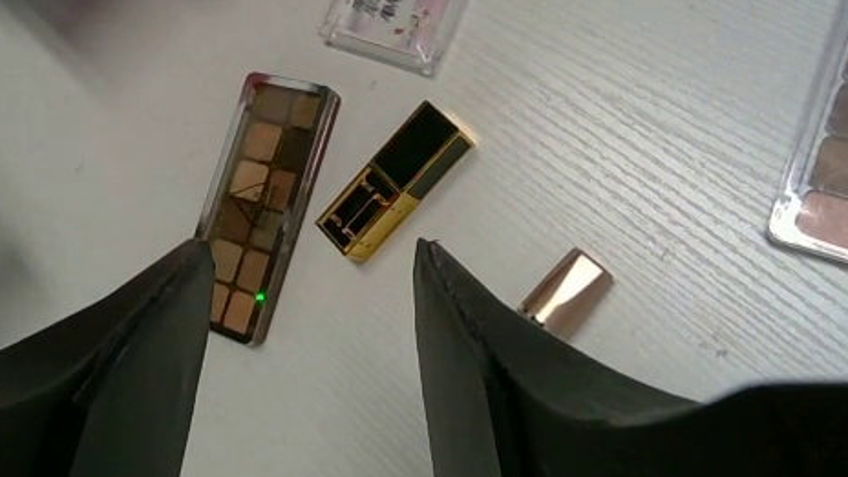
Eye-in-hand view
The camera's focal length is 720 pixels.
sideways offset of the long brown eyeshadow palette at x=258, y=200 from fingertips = Left: 36 millimetres.
